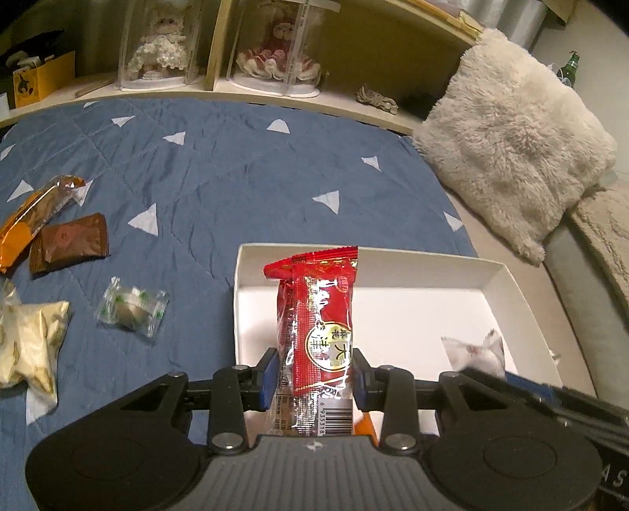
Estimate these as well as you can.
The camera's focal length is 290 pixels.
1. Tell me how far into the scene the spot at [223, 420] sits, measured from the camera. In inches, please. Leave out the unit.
2.8
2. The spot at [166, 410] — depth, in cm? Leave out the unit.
7.2
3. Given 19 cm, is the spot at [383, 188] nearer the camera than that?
no
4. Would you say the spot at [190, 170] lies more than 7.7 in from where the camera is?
yes
